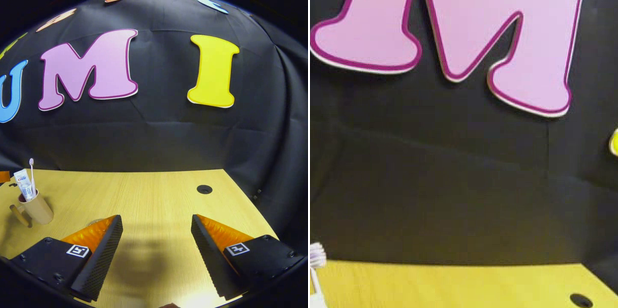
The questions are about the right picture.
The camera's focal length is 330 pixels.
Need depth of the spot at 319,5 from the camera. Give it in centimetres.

29.4 centimeters.

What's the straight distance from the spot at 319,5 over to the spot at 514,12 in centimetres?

23.3 centimeters.

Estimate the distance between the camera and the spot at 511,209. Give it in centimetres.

52.4 centimeters.

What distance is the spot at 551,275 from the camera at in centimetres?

64.4 centimeters.

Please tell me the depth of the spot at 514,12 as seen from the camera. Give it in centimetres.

38.3 centimeters.

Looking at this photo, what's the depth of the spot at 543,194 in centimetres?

54.5 centimeters.

